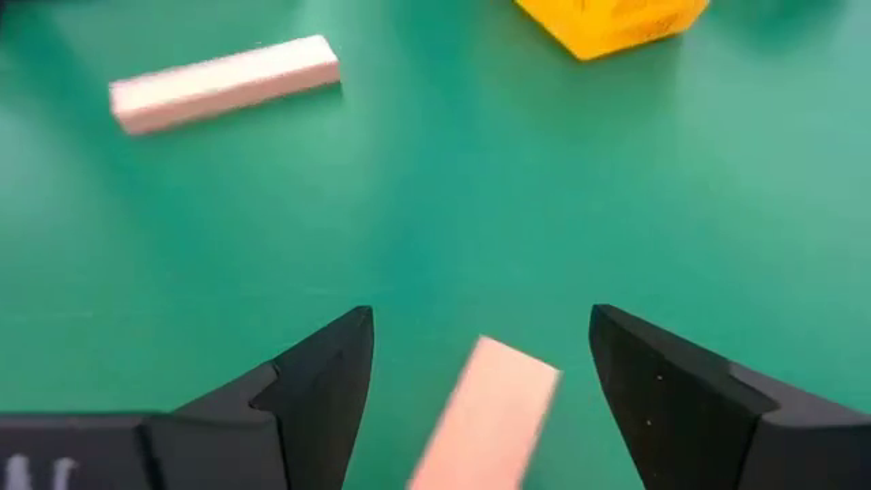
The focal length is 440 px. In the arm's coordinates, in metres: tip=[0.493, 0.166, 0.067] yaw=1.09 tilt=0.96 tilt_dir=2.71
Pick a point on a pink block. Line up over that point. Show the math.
Pink block: at (485, 417)
Going straight down, the gripper lands at: (479, 398)
Gap right in the picture ≈ 0.002 m
Gap up in the picture ≈ -0.006 m
Picture right, in the arm's axes = (cos(yaw), sin(yaw)) = (cos(1.09), sin(1.09)) = (0.462, 0.887)
Picture up, in the arm's axes = (-sin(yaw), cos(yaw)) = (-0.887, 0.462)
Move = gap right × picture right + gap up × picture up = 0.002 × (0.462, 0.887) + (-0.006) × (-0.887, 0.462) = (0.006, -0.001) m
New position = tip + move = (0.493, 0.166) + (0.006, -0.001) = (0.499, 0.165) m
Distance to move = √(0.006² + (-0.001)²) = 0.006 m
Lined up already (within 0.02 m)? 0.006 < 0.02, so yes
